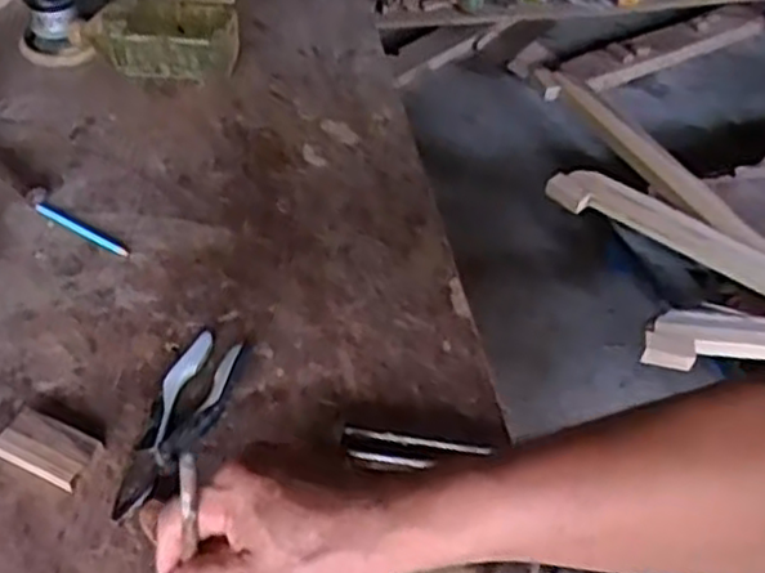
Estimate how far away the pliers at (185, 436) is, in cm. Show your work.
Edges: (208, 329), (129, 516)
Real size parallel to the image plane ≈ 17.6 cm
Size in pixels = √((208 − 129)² + (516 − 329)²) = 203 px
Focal length ≈ 870 px
Depth = focal length × real size / size in pixels = 870 × 17.6 / 203 = 75.4 cm
